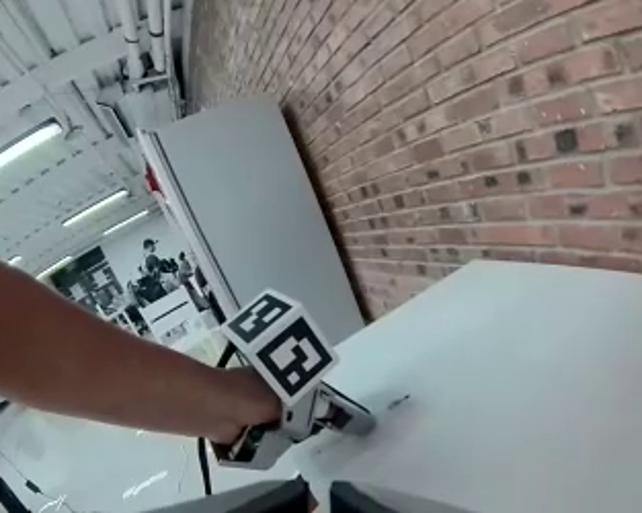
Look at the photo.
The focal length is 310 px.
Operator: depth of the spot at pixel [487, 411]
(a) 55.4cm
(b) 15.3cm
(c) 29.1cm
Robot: (c) 29.1cm
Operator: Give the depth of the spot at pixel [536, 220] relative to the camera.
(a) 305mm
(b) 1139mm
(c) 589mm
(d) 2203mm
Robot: (c) 589mm
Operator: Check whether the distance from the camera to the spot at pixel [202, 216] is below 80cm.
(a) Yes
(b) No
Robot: (b) No
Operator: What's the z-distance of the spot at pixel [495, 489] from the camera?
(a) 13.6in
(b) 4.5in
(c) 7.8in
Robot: (c) 7.8in
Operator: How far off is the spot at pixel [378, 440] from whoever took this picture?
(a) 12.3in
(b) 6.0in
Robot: (a) 12.3in
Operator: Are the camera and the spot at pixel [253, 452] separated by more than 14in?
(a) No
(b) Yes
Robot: (a) No
